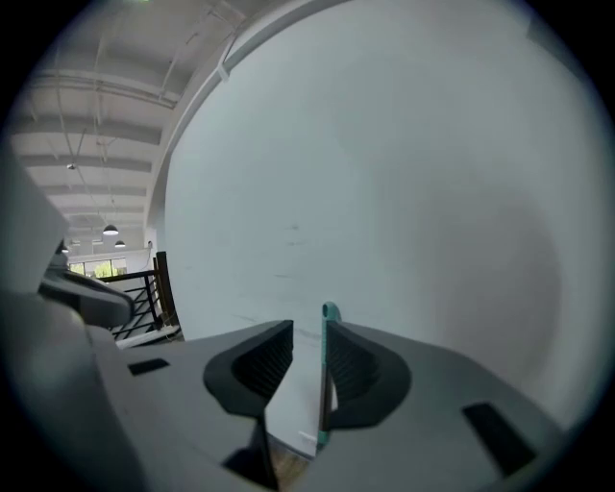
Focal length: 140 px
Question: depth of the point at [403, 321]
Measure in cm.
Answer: 16.7

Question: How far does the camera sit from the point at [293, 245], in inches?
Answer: 10.1

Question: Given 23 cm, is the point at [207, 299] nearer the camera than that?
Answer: no

